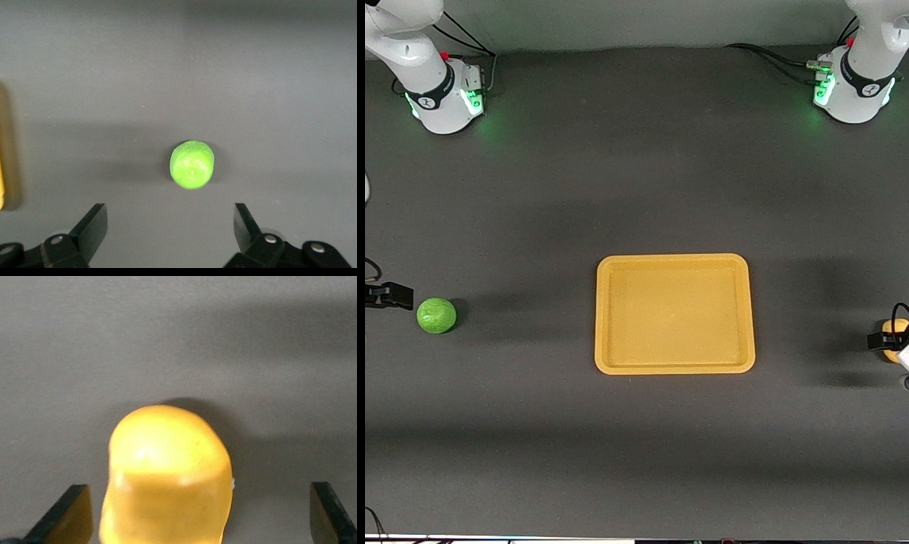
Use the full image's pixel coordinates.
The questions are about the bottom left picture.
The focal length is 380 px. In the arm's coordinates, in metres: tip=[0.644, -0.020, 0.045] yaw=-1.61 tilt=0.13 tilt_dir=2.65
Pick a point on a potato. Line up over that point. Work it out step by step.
Potato: at (165, 498)
Going straight down, the gripper lands at: (205, 495)
Offset right in the picture ≈ -0.017 m
Offset up in the picture ≈ 0.000 m
Picture right, in the arm's axes = (cos(yaw), sin(yaw)) = (cos(-1.61), sin(-1.61)) = (-0.039, -0.999)
Picture up, in the arm's axes = (-sin(yaw), cos(yaw)) = (0.999, -0.039)
Move = offset right × picture right + offset up × picture up = -0.017 × (-0.039, -0.999) + 0.000 × (0.999, -0.039) = (0.001, 0.017) m
New position = tip + move = (0.644, -0.020) + (0.001, 0.017) = (0.645, -0.003) m
Length of the move = √(0.001² + 0.017²) = 0.017 m
Lined up already (within 0.02 m)? 0.017 < 0.02, so yes
